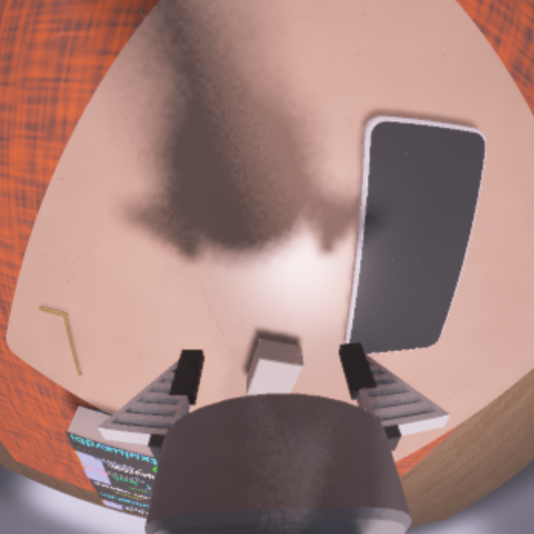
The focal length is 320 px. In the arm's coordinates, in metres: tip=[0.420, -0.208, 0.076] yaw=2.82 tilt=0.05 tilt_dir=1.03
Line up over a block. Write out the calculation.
Block: at (274, 368)
Spot straight below the gripper: (270, 292)
Gap right in the image ≈ 0.002 m
Gap up in the image ≈ -0.046 m
Image right, in the arm's axes = (cos(yaw), sin(yaw)) = (cos(2.82), sin(2.82)) = (-0.949, 0.316)
Image up, in the arm's axes = (-sin(yaw), cos(yaw)) = (-0.316, -0.949)
Move = gap right × image right + gap up × image up = 0.002 × (-0.949, 0.316) + (-0.046) × (-0.316, -0.949) = (0.013, 0.044) m
Target = tip + move = (0.420, -0.208) + (0.013, 0.044) = (0.433, -0.164) m
Distance to move = √(0.013² + 0.044²) = 0.046 m
Lined up to begin with (within 0.02 m)? 0.046 ≥ 0.02, so no
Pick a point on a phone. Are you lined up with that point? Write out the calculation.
Phone: at (411, 230)
Spot straight below the gripper: (270, 292)
Gap right in the image ≈ 0.078 m
Gap up in the image ≈ 0.043 m
Image right, in the arm's axes = (cos(yaw), sin(yaw)) = (cos(2.82), sin(2.82)) = (-0.949, 0.316)
Image up, in the arm's axes = (-sin(yaw), cos(yaw)) = (-0.316, -0.949)
Move = gap right × image right + gap up × image up = 0.078 × (-0.949, 0.316) + 0.043 × (-0.316, -0.949) = (-0.088, -0.016) m
Target = tip + move = (0.420, -0.208) + (-0.088, -0.016) = (0.332, -0.224) m
Distance to move = √((-0.088)² + (-0.016)²) = 0.089 m
Lined up (within 0.02 m)? 0.089 ≥ 0.02, so no
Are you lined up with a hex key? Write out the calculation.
Hex key: at (68, 331)
Spot straight below the gripper: (270, 292)
Gap right in the image ≈ -0.153 m
Gap up in the image ≈ -0.031 m
Image right, in the arm's axes = (cos(yaw), sin(yaw)) = (cos(2.82), sin(2.82)) = (-0.949, 0.316)
Image up, in the arm's axes = (-sin(yaw), cos(yaw)) = (-0.316, -0.949)
Move = gap right × image right + gap up × image up = -0.153 × (-0.949, 0.316) + (-0.031) × (-0.316, -0.949) = (0.155, -0.019) m
Target = tip + move = (0.420, -0.208) + (0.155, -0.019) = (0.575, -0.227) m
Distance to move = √(0.155² + (-0.019)²) = 0.156 m
Lined up (within 0.02 m)? 0.156 ≥ 0.02, so no
